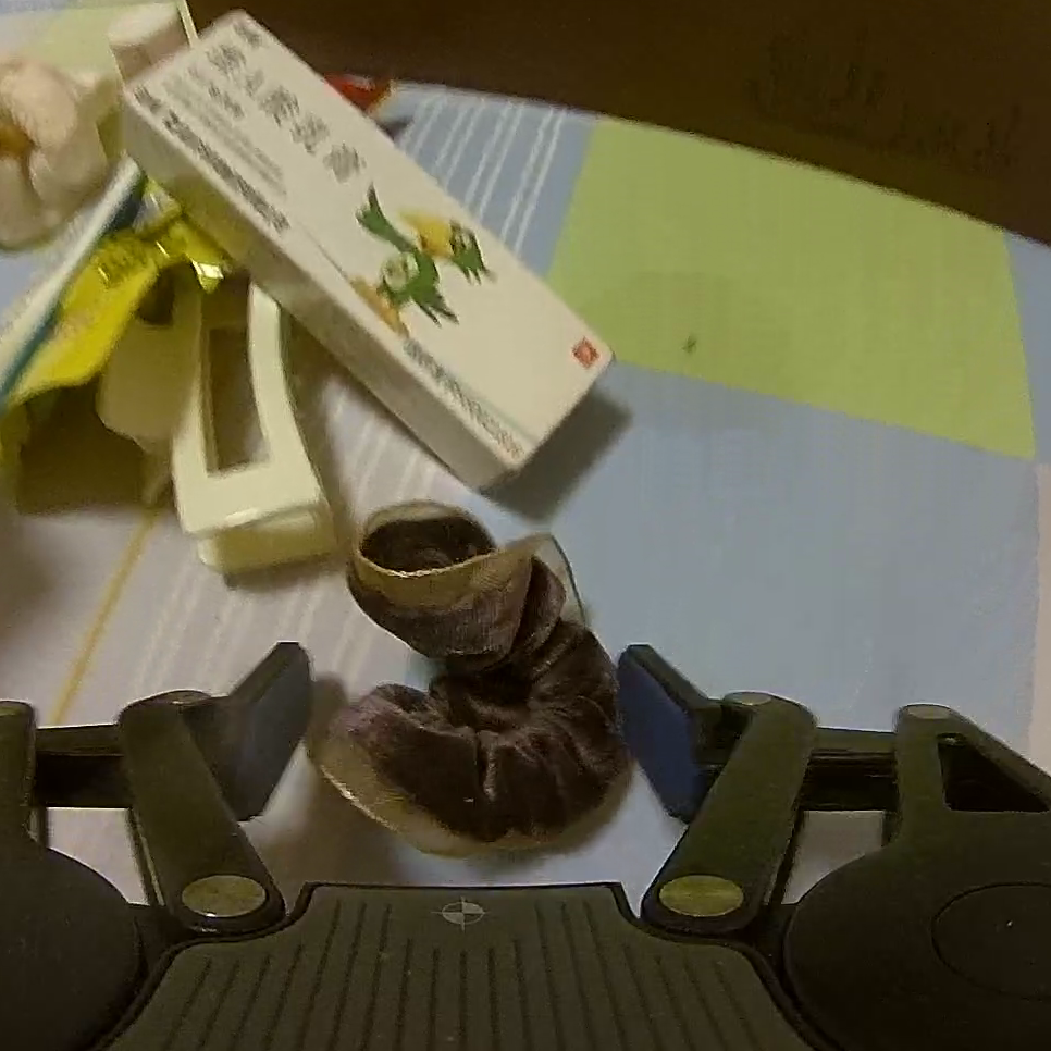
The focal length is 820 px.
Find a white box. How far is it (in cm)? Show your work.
Pixel: (345, 232)
Endpoints: (290, 312), (425, 173)
Span in pixels = √((425 - 290)² + (312 - 173)²) = 194 px
Physical span ≈ 4.4 cm
Distance from the camera = focal length × physical span / span in pixels = 820 × 4.4 / 194 = 18.6 cm
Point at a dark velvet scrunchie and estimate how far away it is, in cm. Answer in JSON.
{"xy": [508, 747], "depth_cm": 12.1}
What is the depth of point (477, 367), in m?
0.172
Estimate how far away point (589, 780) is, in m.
0.126
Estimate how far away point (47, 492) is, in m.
0.203
